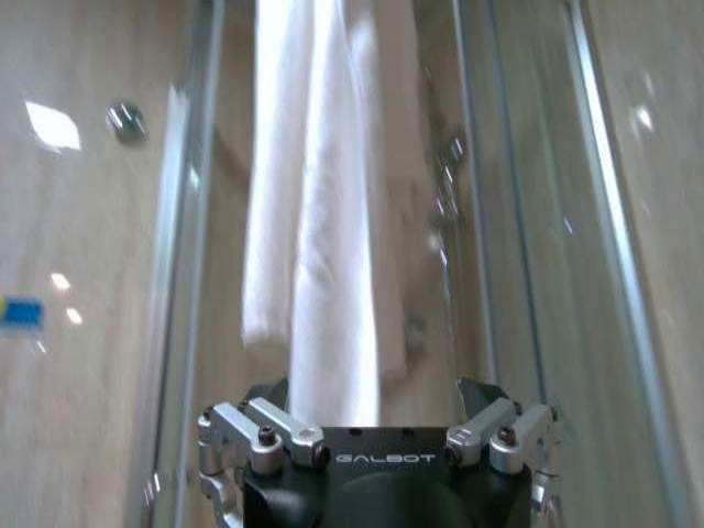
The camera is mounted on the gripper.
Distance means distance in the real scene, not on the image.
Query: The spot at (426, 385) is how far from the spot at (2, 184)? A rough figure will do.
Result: About 130 centimetres
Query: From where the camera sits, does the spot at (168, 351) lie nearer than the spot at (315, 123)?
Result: Nope
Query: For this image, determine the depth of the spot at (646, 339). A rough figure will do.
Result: About 68 centimetres
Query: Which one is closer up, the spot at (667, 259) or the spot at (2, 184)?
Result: The spot at (667, 259)
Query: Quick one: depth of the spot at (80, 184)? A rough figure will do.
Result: About 101 centimetres
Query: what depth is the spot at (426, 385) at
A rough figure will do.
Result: About 127 centimetres
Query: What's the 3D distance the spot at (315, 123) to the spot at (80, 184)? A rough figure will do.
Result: About 93 centimetres
